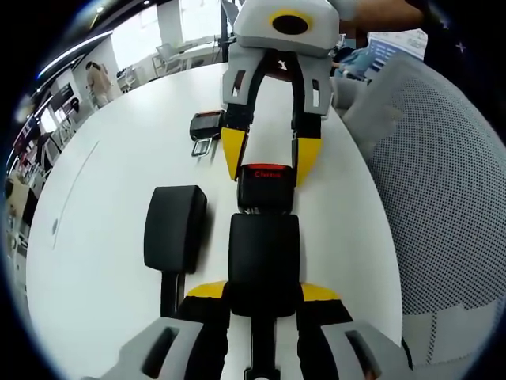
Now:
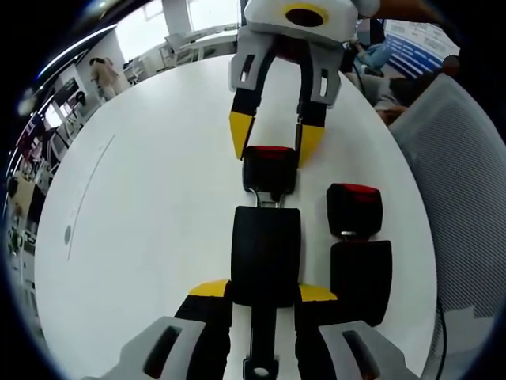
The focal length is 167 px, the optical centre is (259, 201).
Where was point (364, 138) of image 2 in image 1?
hidden
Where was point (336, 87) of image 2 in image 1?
moved
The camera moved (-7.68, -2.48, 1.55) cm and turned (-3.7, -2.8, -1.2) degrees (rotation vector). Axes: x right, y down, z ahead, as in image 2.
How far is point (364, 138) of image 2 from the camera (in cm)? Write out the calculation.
Match in image 1: hidden, so can't triangulate
Depth ≈ 20.0 cm
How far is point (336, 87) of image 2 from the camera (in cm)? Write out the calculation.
Match in image 1: it moved, so can't triangulate
Depth ≈ 11.8 cm
